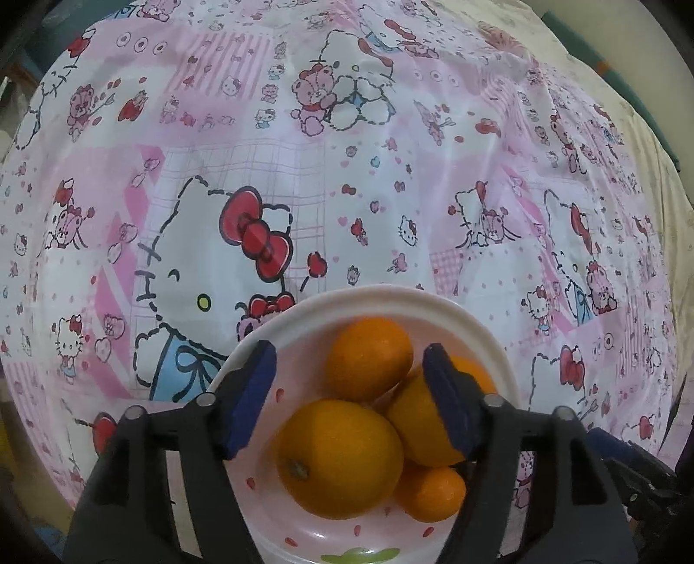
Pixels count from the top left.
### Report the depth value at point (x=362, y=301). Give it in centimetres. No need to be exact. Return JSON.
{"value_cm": 14}

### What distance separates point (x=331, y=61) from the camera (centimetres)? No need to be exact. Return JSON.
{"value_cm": 18}

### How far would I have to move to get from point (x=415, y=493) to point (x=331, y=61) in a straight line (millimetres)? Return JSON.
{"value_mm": 318}

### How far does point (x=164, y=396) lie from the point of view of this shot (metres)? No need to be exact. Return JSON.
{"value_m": 0.11}

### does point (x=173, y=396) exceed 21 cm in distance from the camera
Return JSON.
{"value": false}

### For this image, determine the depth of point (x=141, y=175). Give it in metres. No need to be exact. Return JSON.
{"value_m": 0.13}

